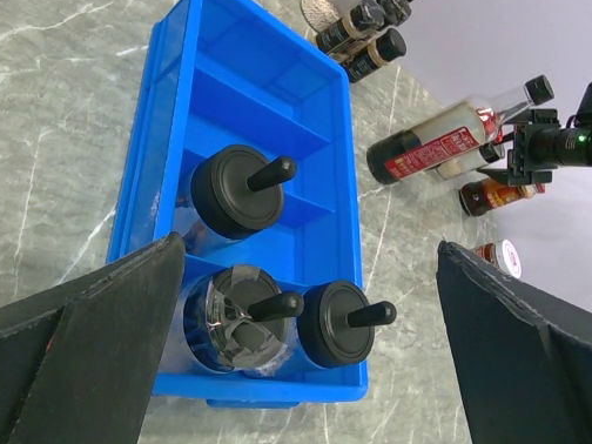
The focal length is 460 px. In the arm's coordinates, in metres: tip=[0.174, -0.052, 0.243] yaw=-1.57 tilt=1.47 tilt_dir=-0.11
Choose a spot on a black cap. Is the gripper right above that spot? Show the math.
Black cap: at (337, 321)
Spot straight below the gripper: (37, 350)
Error right in the image ≈ 0.153 m
Error up in the image ≈ 0.032 m
Image right, in the arm's axes = (cos(yaw), sin(yaw)) = (cos(-1.57), sin(-1.57)) = (0.001, -1.000)
Image up, in the arm's axes = (-sin(yaw), cos(yaw)) = (1.000, 0.001)
Move = error right × image right + error up × image up = 0.153 × (0.001, -1.000) + 0.032 × (1.000, 0.001) = (0.032, -0.153) m
Goal = tip + move = (0.174, -0.052) + (0.032, -0.153) = (0.206, -0.205) m
Distance to move = √(0.032² + (-0.153)²) = 0.156 m
Lined up (within 0.02 m)? 0.156 ≥ 0.02, so no
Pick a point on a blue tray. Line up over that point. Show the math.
Blue tray: at (217, 91)
Spot straight below the gripper: (37, 350)
Error right in the image ≈ 0.062 m
Error up in the image ≈ 0.234 m
Image right, in the arm's axes = (cos(yaw), sin(yaw)) = (cos(-1.57), sin(-1.57)) = (0.001, -1.000)
Image up, in the arm's axes = (-sin(yaw), cos(yaw)) = (1.000, 0.001)
Move = error right × image right + error up × image up = 0.062 × (0.001, -1.000) + 0.234 × (1.000, 0.001) = (0.234, -0.062) m
Goal = tip + move = (0.174, -0.052) + (0.234, -0.062) = (0.408, -0.114) m
Distance to move = √(0.234² + (-0.062)²) = 0.242 m
Lined up already (within 0.02 m)? 0.242 ≥ 0.02, so no
